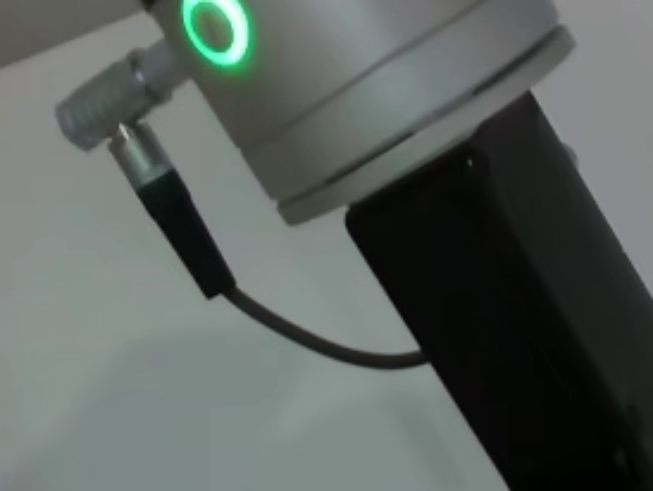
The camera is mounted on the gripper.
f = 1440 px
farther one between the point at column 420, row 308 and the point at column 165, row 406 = The point at column 165, row 406.
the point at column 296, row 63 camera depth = 22.9 centimetres.
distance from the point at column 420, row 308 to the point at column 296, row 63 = 4.6 centimetres.
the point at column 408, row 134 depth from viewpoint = 22.7 centimetres.
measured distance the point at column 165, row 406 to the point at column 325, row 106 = 29.0 centimetres.
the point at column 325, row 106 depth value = 22.9 centimetres.
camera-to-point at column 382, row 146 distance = 22.8 centimetres.
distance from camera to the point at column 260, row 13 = 22.8 centimetres.
